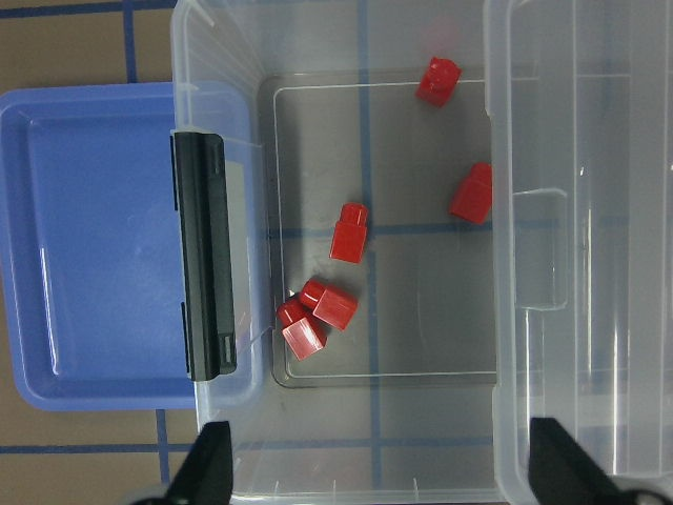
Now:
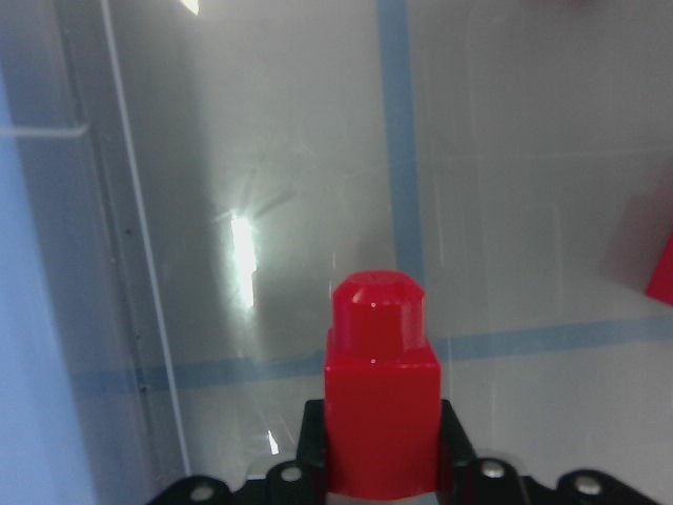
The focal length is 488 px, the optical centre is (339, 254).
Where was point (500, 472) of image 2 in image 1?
on the gripper
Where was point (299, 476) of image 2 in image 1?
on the gripper
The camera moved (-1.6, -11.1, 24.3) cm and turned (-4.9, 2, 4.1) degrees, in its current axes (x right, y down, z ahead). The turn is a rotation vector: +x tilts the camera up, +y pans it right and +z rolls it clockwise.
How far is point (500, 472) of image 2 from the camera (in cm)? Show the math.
Same point in image 1: it moves with the camera, so can't triangulate
Depth by eye ≈ 11.1 cm
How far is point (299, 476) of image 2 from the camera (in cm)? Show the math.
Same point in image 1: it moves with the camera, so can't triangulate
Depth by eye ≈ 11.2 cm
